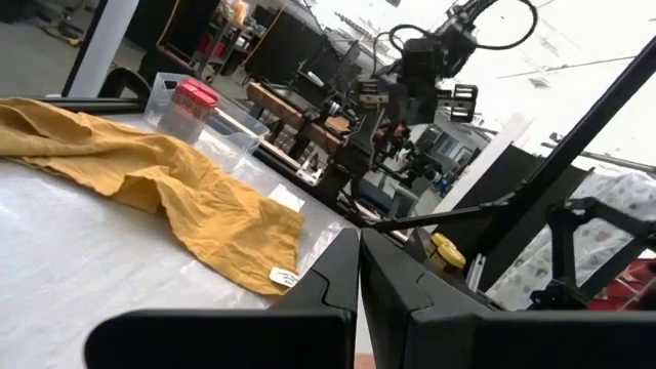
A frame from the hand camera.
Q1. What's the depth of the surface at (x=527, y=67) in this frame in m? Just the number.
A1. 4.05

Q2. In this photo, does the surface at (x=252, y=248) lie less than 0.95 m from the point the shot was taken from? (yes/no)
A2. yes

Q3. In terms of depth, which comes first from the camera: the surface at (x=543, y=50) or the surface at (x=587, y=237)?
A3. surface at (x=587, y=237)

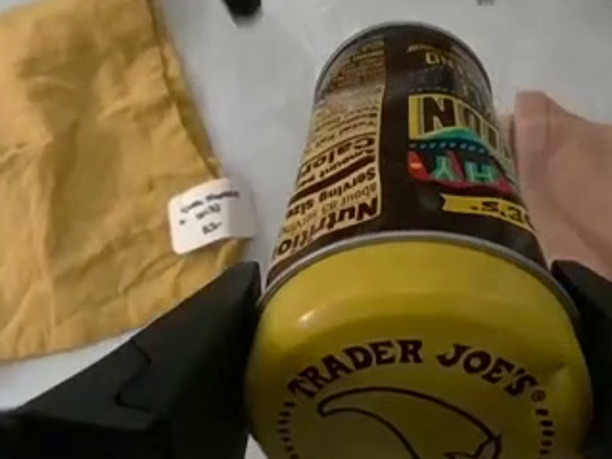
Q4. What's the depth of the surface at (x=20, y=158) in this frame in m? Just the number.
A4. 0.35

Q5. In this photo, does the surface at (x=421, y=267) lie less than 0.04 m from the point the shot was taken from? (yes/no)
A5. no

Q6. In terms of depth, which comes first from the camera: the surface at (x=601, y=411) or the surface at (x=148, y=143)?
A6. surface at (x=601, y=411)

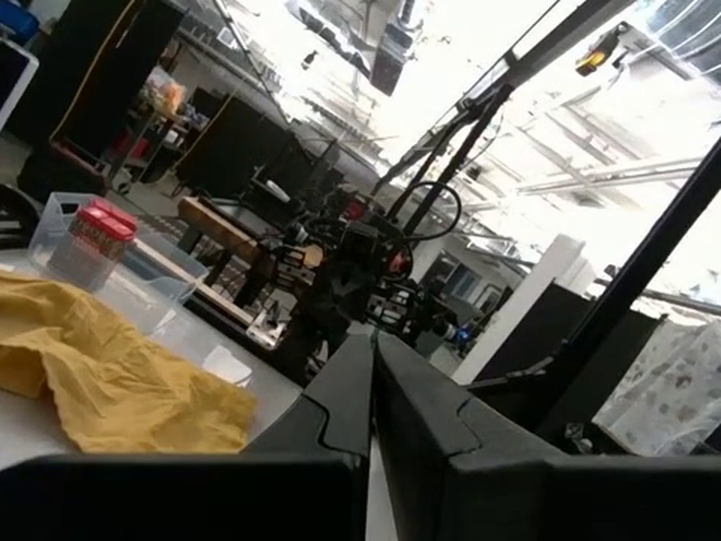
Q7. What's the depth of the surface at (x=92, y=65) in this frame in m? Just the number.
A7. 3.35

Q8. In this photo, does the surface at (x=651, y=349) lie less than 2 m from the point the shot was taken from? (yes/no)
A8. no

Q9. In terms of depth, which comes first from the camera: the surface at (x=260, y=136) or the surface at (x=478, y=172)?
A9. surface at (x=260, y=136)

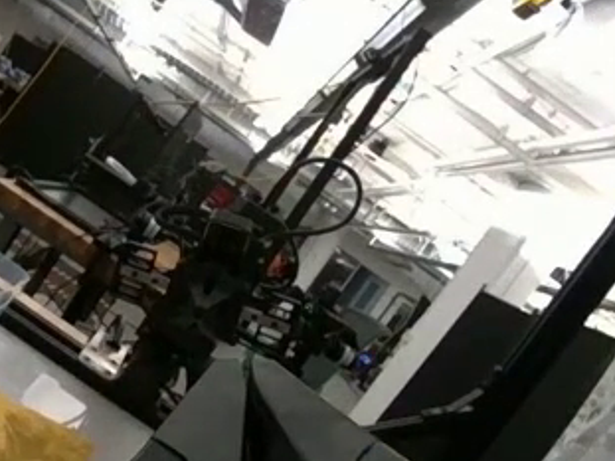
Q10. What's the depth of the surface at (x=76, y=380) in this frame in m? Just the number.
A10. 0.70

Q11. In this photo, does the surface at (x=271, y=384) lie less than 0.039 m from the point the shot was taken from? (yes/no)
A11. no

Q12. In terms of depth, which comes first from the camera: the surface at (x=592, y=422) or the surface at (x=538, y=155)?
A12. surface at (x=592, y=422)

